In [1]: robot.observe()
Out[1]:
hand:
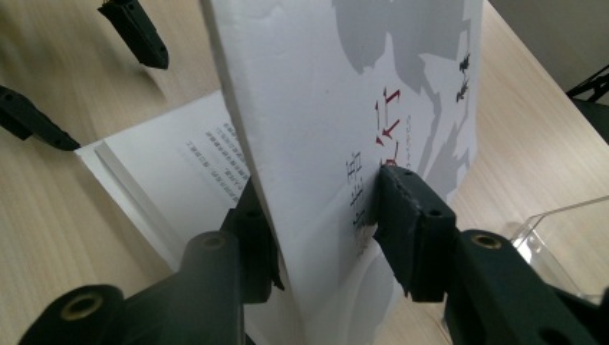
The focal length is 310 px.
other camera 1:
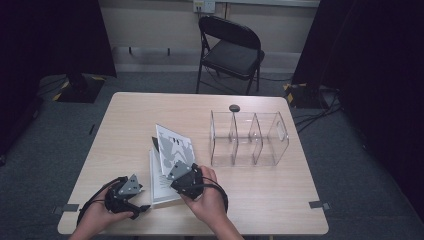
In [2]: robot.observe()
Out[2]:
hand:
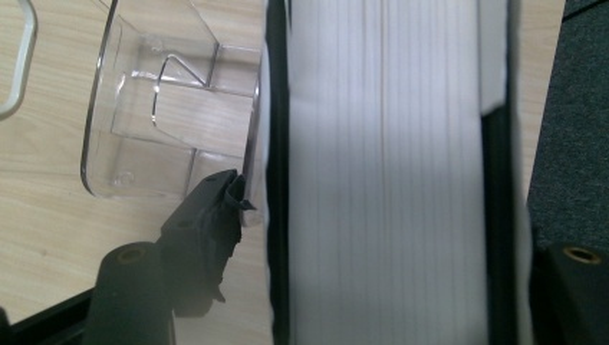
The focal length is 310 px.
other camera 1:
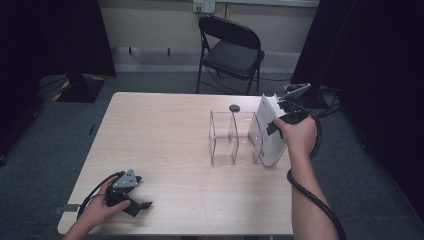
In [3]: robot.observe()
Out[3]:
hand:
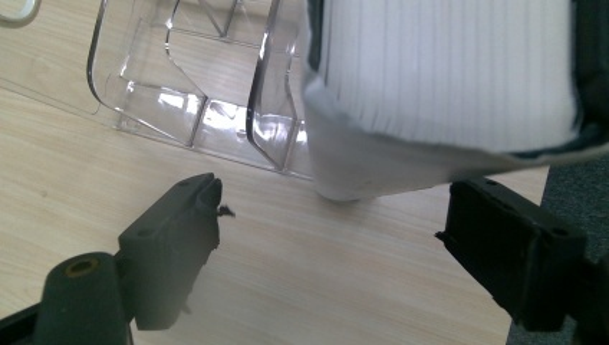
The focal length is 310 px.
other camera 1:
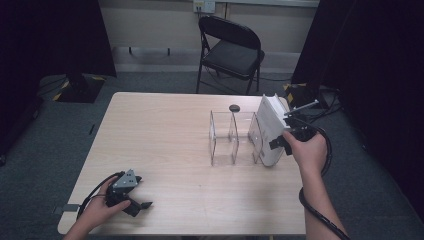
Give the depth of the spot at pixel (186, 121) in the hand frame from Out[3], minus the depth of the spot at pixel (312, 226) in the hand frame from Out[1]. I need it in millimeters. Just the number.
190

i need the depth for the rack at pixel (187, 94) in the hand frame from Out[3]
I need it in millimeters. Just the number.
271

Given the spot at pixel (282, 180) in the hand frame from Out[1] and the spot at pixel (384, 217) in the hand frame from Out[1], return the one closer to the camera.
spot at pixel (282, 180) in the hand frame from Out[1]

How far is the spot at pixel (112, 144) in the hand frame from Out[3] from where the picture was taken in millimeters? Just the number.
273

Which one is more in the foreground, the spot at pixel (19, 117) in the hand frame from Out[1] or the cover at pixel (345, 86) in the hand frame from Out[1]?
cover at pixel (345, 86) in the hand frame from Out[1]

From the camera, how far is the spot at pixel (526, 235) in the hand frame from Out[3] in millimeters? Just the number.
69

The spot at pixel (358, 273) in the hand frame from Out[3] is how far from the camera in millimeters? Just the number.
241

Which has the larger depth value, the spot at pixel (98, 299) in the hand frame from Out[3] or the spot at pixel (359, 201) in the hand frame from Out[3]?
spot at pixel (359, 201) in the hand frame from Out[3]

